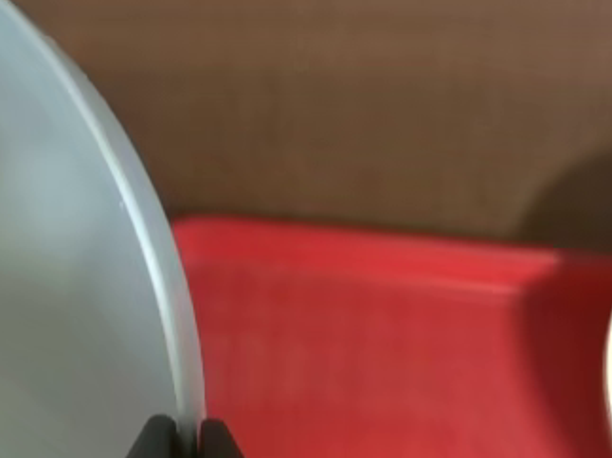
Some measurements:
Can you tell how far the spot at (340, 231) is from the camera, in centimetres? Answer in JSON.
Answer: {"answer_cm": 29}
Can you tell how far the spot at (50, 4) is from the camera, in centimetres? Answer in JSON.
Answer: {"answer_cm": 35}
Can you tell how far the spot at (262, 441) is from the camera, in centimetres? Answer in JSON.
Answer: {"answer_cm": 26}
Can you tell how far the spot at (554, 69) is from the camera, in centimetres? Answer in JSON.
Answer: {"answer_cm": 35}
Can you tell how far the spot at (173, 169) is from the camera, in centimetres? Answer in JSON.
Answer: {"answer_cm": 31}
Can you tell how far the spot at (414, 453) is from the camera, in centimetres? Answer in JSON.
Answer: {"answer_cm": 27}
